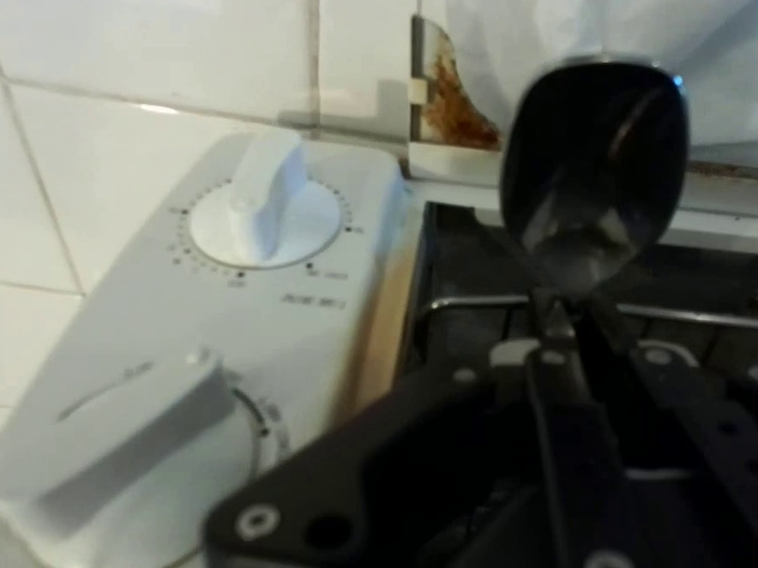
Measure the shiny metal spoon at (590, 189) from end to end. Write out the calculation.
Physical size ≈ 5.8 cm
Edge pixels: (576, 294), (608, 58)
Size in the image = √((608 − 576)² + (294 − 58)²) = 238 px
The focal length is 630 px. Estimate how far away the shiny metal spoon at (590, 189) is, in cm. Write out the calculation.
Depth = focal length × physical size / size in the image = 630 × 5.8 / 238 = 15.4 cm
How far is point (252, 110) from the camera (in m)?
0.22
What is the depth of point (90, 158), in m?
0.24
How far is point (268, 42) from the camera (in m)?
0.20
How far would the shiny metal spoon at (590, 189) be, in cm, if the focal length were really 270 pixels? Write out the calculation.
Depth = focal length × physical size / size in the image = 270 × 5.8 / 238 = 6.6 cm
